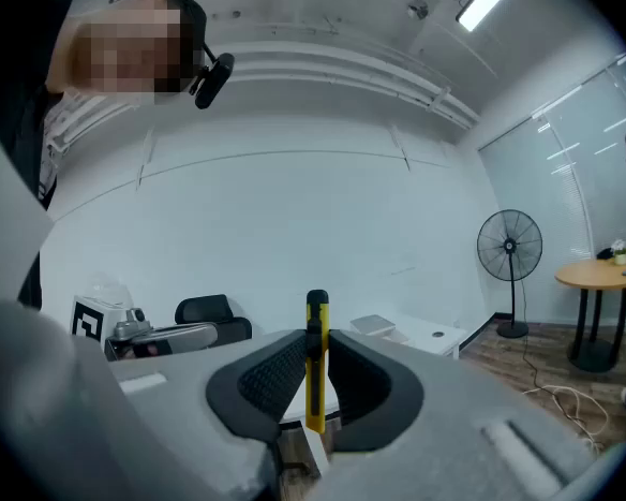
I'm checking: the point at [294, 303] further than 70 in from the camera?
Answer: no
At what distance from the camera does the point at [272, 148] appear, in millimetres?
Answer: ~1127 mm
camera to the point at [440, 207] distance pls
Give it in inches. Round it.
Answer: ~52 in
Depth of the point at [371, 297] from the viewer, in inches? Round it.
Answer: ~42 in
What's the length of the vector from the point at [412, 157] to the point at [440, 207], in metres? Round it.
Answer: ~0.60 m
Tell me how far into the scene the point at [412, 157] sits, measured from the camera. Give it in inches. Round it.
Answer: ~54 in
